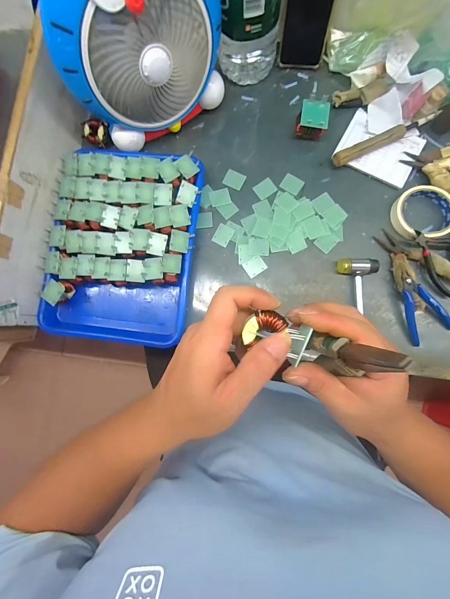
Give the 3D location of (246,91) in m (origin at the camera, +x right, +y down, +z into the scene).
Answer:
(0.040, -0.394, 0.504)

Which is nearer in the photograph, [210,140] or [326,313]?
[326,313]

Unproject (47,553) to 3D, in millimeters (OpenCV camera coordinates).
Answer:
(-150, 215, 225)

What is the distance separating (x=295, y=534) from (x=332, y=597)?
0.129ft

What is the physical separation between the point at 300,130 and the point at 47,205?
449 mm

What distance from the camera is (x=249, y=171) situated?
48.9cm

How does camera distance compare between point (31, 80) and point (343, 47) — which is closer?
point (31, 80)

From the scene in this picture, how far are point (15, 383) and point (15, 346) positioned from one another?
0.806 ft

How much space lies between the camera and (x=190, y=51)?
389 millimetres

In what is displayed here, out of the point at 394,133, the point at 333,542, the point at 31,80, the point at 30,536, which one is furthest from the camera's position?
the point at 394,133

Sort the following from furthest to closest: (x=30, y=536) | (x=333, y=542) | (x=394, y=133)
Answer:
(x=394, y=133) → (x=30, y=536) → (x=333, y=542)

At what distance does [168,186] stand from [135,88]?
0.453 ft

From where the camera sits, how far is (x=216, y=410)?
0.196 metres

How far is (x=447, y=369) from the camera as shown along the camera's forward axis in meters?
0.424

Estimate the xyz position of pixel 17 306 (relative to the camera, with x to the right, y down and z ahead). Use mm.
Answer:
(-321, 10, 412)

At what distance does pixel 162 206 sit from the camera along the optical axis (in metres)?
0.440

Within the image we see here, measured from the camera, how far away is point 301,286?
1.490 feet

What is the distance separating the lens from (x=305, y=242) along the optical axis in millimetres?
457

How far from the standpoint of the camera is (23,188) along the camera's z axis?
0.398 meters

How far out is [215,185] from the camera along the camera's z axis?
0.485 meters

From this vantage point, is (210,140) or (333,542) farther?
(210,140)

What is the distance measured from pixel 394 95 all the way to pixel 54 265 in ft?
2.082

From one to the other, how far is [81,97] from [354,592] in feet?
1.961
